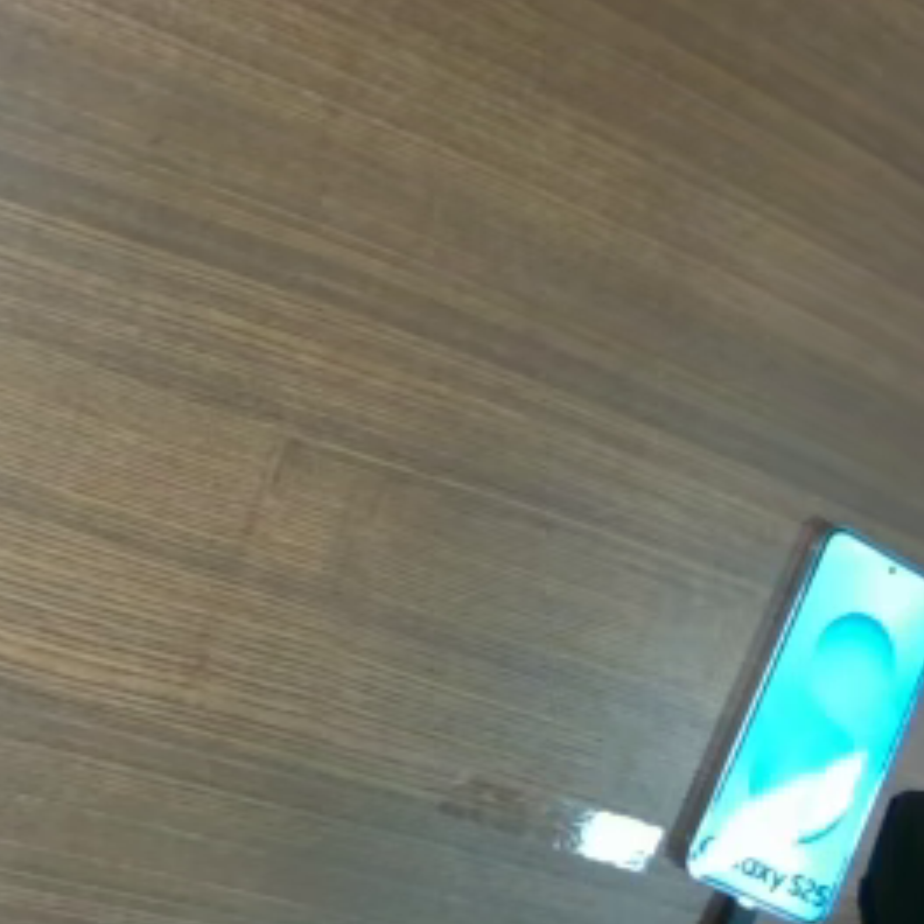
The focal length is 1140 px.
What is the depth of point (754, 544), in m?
0.44
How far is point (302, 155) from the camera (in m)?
0.38
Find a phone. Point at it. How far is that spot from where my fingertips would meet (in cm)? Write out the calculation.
Where the fingertips would meet: pixel (313, 856), depth ≈ 9.5 cm
Phone: pixel (869, 610), depth ≈ 44.5 cm
Forward = object depth - fingertip depth = 44.5 - 9.5 = 35.0 cm
Right of the fingertips ≈ 21.6 cm
Down from the fingertips ≈ 2.8 cm
Total distance = √(forward² + right² + down²) = √(35.0² + 21.6² + 2.8²) = 41.2 cm
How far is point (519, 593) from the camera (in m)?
0.41
